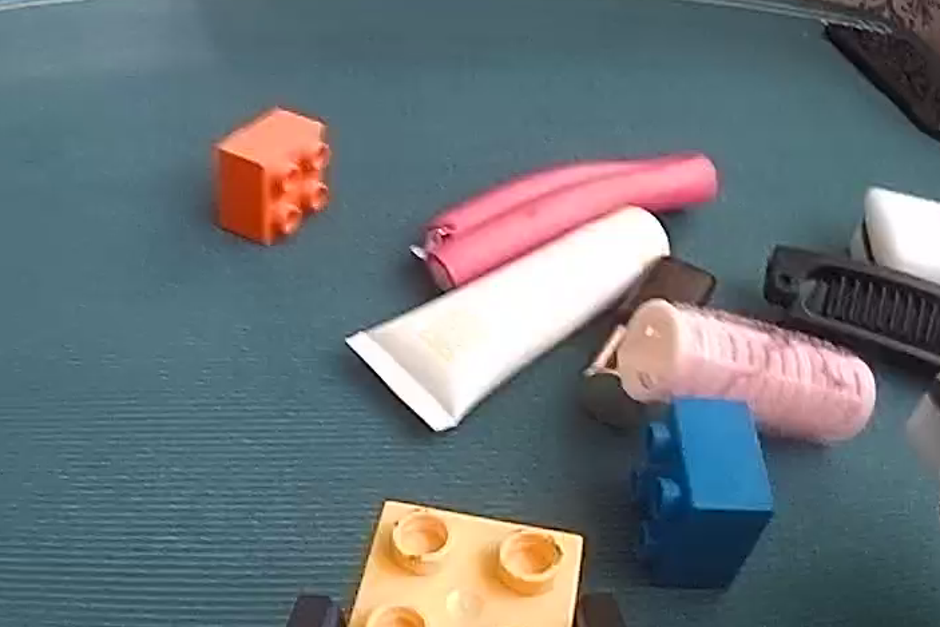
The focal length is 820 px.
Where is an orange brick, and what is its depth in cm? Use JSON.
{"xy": [276, 173], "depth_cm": 23.7}
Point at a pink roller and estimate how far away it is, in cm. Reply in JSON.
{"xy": [764, 366], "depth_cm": 18.7}
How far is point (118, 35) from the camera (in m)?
0.381
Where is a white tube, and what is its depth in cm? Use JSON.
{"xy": [510, 326], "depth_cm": 21.6}
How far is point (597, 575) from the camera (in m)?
0.180
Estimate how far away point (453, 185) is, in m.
0.289
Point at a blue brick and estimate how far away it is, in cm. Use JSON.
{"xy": [703, 493], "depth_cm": 16.1}
